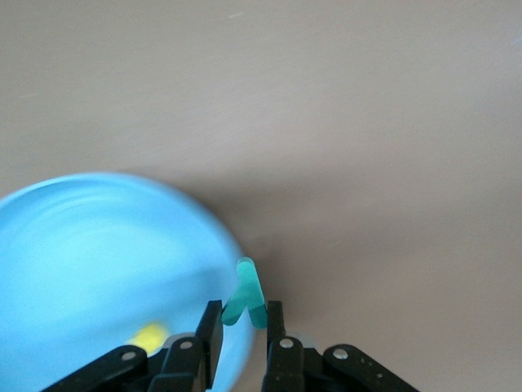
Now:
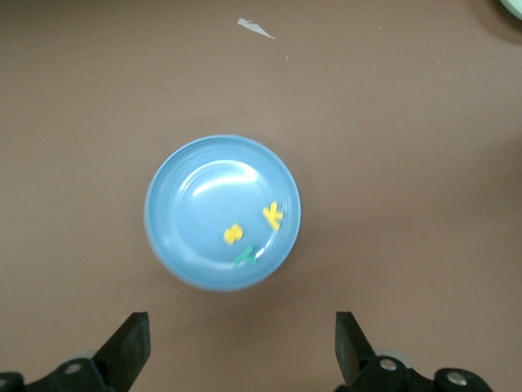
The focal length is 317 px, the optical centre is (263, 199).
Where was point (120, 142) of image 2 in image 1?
out of view
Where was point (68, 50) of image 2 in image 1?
out of view
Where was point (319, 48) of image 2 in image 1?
out of view
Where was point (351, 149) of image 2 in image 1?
[350, 195]
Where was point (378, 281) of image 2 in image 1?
out of view
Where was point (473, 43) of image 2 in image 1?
out of view
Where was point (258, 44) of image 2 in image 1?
out of view
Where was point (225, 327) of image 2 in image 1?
out of view
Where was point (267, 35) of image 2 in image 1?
out of view
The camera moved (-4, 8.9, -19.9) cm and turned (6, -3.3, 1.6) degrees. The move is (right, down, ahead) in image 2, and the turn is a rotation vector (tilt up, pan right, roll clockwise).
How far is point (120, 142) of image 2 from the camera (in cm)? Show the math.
Same point in image 1: out of view, so can't triangulate
Estimated depth: about 41.6 cm
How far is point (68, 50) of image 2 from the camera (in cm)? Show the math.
Same point in image 1: out of view, so can't triangulate
Estimated depth: about 40.9 cm
